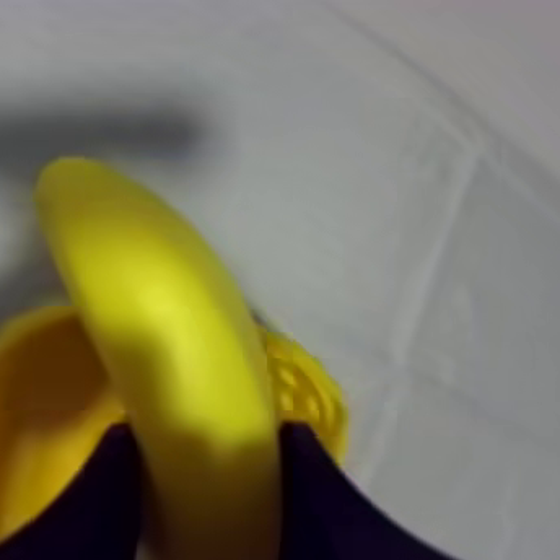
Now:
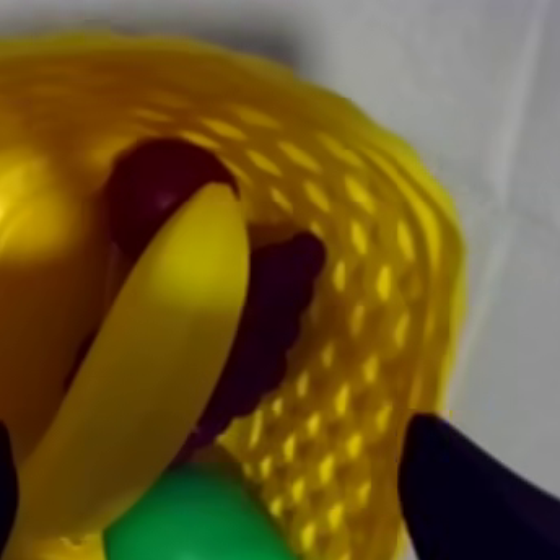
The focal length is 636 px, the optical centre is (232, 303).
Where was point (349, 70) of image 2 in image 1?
[290, 275]
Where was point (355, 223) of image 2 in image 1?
[282, 394]
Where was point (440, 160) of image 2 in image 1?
[353, 338]
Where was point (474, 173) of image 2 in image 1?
[378, 346]
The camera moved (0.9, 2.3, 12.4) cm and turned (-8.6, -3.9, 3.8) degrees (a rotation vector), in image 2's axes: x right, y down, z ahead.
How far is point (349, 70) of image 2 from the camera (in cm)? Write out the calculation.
Same point in image 1: (290, 275)
Lens distortion: too large to triangulate
Depth ≈ 26.4 cm
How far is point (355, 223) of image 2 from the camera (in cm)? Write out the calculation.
Same point in image 1: (282, 394)
Lens distortion: small
Corrected for the turn = (282, 394) rotated by (8.6, 3.9, -3.8) degrees = (328, 293)
Disparity in y = 293 − 223 = 70 px
Pixels from centre = 293 − 303 = -10 px
Depth = (focal length × move down − pixels from centre × move ahead) ÷ disparity = (636 × 2.3 − (-10) × 12.4) ÷ 70 = (1462.8 − (-124)) ÷ 70 = 1586.8 ÷ 70 = 22.7 cm
